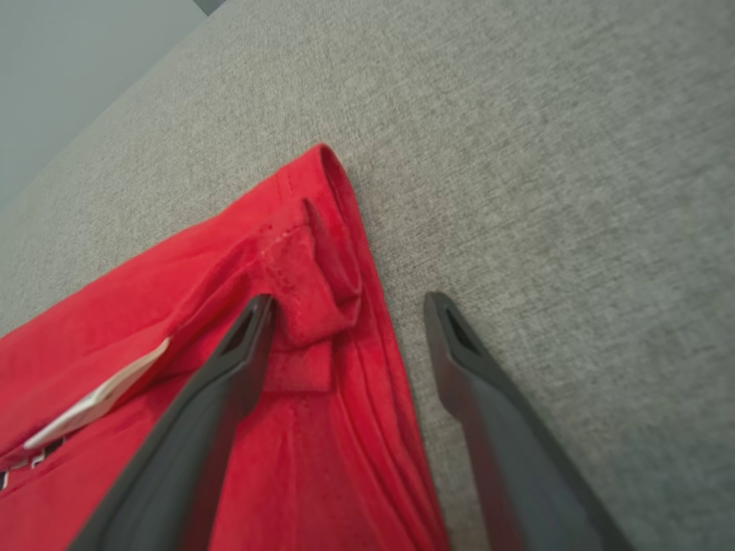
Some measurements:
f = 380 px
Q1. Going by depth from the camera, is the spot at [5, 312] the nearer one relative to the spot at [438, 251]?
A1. no

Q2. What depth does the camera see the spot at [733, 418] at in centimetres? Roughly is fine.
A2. 7 cm

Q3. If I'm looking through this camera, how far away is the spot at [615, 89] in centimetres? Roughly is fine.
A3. 9 cm

